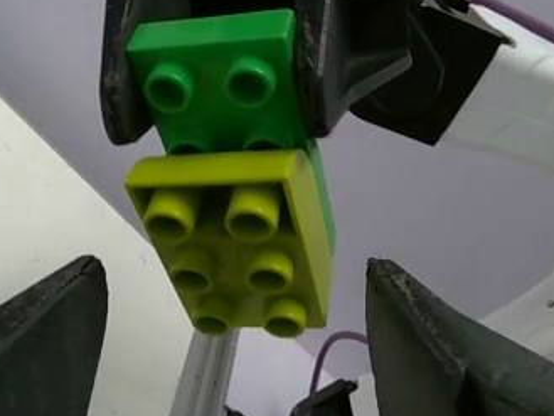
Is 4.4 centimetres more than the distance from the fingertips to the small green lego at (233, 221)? Yes.
